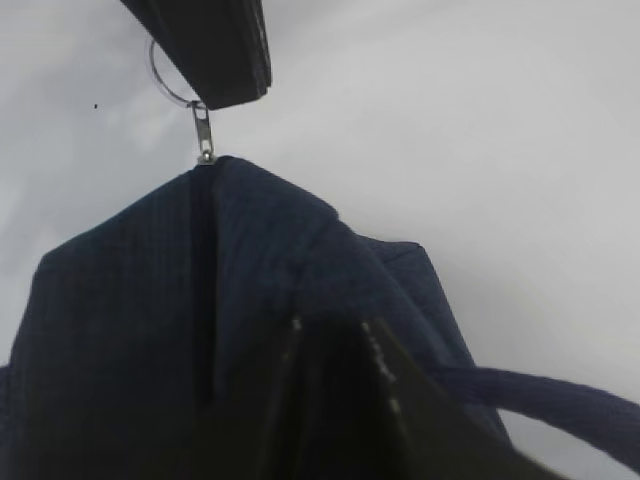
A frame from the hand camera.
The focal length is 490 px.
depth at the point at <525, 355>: 22.4 cm
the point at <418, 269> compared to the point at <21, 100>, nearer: The point at <418, 269>
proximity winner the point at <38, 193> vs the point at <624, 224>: The point at <624, 224>
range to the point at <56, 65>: 36.4 cm
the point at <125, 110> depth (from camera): 33.3 cm
